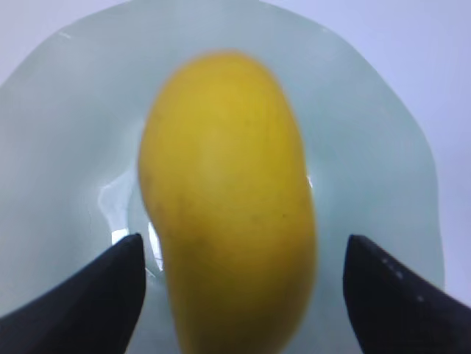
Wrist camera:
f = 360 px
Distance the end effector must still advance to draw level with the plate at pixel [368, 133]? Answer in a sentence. The fingertips would draw level with the plate at pixel [368, 133] after a forward move of 75 millimeters.
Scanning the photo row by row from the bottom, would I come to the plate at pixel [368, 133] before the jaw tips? No.
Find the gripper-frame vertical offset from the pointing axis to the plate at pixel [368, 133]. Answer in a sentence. The gripper's vertical error to the plate at pixel [368, 133], expressed in its own frame, is 26 millimeters up.
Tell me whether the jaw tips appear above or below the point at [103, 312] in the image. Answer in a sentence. In the image, the jaw tips are above the point at [103, 312].
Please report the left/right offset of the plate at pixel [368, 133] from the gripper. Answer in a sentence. The side offset from the fingertips to the plate at pixel [368, 133] works out to 62 millimeters to the right.
